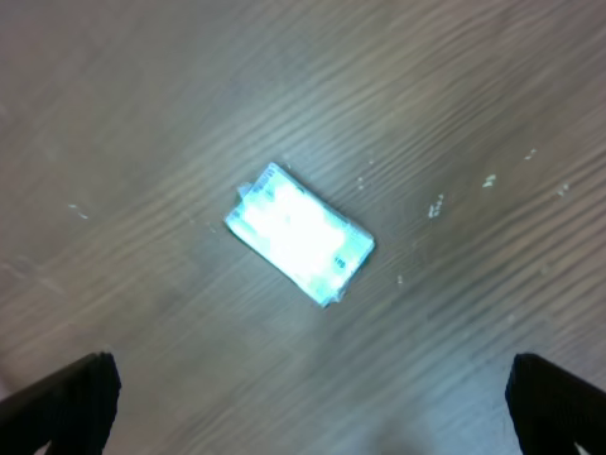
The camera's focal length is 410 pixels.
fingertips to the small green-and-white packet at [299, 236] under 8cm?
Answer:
No
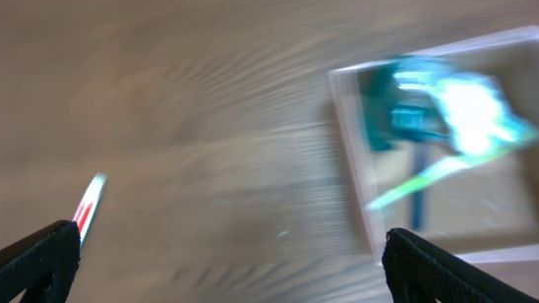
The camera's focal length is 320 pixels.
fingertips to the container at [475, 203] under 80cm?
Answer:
Yes
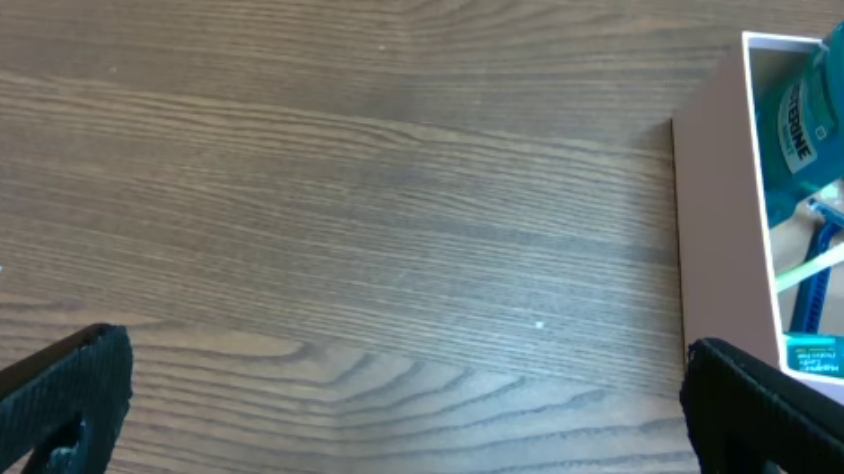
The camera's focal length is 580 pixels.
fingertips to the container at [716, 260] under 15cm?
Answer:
No
